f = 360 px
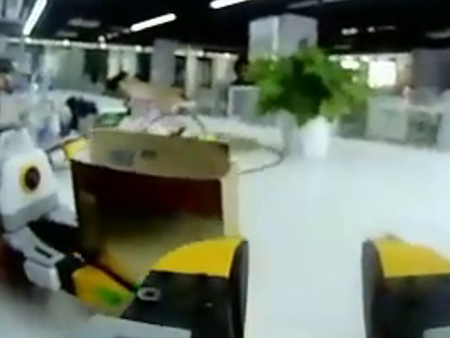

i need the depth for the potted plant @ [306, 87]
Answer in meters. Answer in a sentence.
The potted plant @ [306, 87] sits about 0.931 m away.
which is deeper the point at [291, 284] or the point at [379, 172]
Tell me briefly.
Looks like the point at [379, 172].
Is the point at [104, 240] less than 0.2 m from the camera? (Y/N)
N.
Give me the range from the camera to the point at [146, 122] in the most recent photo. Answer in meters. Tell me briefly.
Close to 1.488 m.
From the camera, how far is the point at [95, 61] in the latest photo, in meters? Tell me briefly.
Depth: 5.697 m.
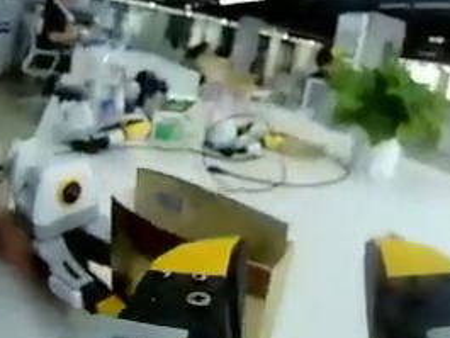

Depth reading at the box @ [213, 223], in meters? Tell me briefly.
Close to 0.247 m.
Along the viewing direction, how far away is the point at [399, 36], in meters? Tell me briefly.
4.992 m from the camera.
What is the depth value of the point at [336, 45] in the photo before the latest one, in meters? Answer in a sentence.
It's about 5.366 m away.
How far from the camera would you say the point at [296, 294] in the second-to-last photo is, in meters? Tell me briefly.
About 0.358 m from the camera.
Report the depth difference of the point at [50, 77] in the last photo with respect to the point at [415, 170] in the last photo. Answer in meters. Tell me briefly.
By about 2.601 m.
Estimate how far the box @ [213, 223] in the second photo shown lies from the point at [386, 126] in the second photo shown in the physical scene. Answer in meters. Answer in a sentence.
They're about 0.753 m apart.
